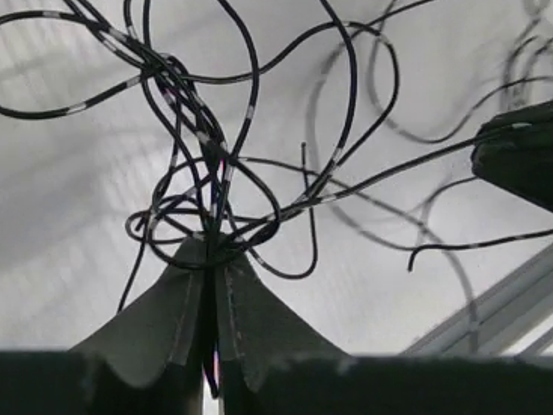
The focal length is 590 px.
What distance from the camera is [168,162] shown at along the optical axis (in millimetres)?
186

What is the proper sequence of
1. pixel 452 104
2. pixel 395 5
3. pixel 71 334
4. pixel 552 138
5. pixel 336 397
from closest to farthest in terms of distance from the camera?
pixel 336 397, pixel 552 138, pixel 71 334, pixel 395 5, pixel 452 104

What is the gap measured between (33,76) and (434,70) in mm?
153

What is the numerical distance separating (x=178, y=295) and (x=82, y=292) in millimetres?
94

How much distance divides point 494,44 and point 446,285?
4.19 inches

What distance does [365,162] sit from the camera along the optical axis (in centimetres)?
22.9

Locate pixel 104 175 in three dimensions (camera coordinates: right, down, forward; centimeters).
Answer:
(-5.4, -0.9, 17.5)

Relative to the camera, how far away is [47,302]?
0.578 feet

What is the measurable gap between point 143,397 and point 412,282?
22.9 centimetres

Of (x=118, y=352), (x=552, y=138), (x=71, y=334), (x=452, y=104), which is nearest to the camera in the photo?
(x=118, y=352)

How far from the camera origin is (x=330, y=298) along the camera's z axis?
0.783 ft

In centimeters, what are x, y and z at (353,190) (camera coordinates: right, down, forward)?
(2.7, -0.6, 22.8)

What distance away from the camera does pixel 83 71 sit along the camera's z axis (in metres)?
0.16

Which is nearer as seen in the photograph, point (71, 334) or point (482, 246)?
point (71, 334)

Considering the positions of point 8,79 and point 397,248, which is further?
point 397,248

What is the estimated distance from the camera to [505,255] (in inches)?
11.47

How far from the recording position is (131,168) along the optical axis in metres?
0.18

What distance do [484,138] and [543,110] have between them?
0.01 meters

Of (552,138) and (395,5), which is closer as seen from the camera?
(552,138)

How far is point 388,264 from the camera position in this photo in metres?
0.25

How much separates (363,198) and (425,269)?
53mm

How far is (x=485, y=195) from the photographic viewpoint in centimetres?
27.2

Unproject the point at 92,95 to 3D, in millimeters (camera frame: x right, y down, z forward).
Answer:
(-55, -33, 167)
